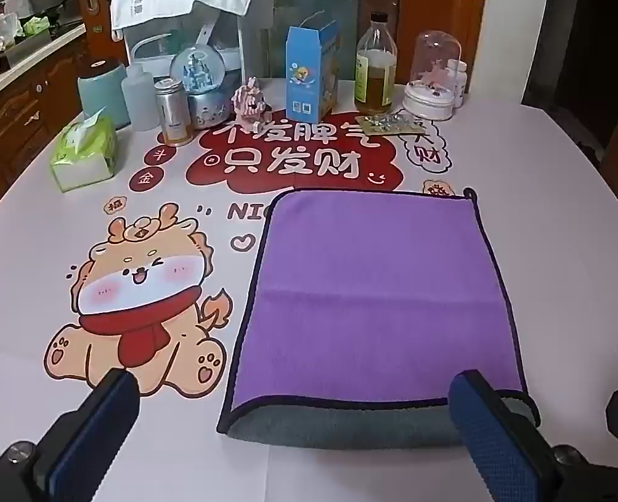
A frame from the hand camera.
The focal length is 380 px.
Farther one, the teal canister at [102, 93] or the purple towel at [378, 299]?
The teal canister.
Is the distance from the camera to the pale pink table at [569, 250] greater than the distance to the blue carton at [312, 71]? (yes/no)
No.
Quick check: how far is the purple towel at [378, 299] from the pale pink table at [569, 250]?
Approximately 31.6 centimeters.
Distance from the blue carton at [312, 71] to the spot at [360, 392]?
Approximately 49.8 centimeters.
Which is more close to camera, the green tissue pack at [84, 154] or the snow globe at [203, 90]?
The green tissue pack.
How far off is the spot at [498, 124] from whoever took this picture?
Approximately 70.2 centimeters.
